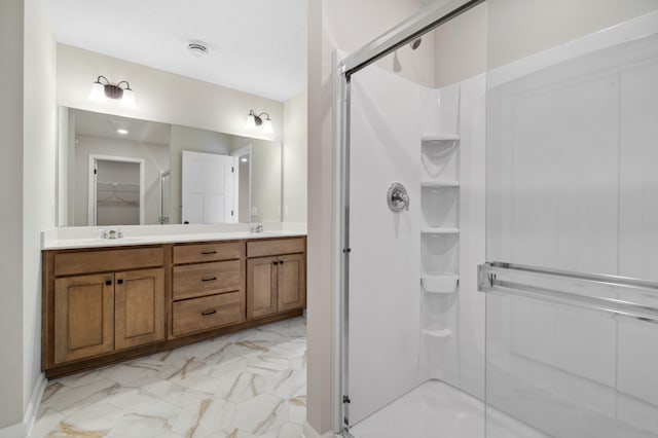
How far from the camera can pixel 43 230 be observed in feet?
6.81

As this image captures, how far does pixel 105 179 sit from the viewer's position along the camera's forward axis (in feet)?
8.96

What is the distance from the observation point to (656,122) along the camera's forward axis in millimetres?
836

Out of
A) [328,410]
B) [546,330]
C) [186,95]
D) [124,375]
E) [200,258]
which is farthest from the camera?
[186,95]

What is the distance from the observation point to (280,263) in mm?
3084

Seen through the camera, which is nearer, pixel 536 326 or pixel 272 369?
pixel 536 326

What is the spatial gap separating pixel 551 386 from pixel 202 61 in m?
3.30

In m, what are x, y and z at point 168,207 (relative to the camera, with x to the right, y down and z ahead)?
(-1.57, -0.12, 3.00)

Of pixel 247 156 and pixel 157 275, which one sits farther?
pixel 247 156

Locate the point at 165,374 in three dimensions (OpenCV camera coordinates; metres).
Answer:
(-1.15, 1.09, 2.15)

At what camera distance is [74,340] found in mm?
2068

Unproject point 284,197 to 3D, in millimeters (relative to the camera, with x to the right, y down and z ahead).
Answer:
(-555, -261, 3801)

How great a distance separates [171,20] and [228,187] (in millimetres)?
1598

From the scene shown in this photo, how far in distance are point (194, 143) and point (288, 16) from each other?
1.62 metres

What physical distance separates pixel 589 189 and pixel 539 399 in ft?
2.41

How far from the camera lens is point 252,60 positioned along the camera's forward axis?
2.80 meters

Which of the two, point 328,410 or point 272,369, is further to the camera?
point 272,369

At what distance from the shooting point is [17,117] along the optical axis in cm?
151

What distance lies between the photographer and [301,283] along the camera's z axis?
3238 mm

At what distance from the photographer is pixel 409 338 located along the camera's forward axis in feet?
6.33

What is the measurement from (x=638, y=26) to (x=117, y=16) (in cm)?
289

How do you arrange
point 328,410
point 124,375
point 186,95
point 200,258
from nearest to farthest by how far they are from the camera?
1. point 328,410
2. point 124,375
3. point 200,258
4. point 186,95

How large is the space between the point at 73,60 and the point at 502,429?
3800mm
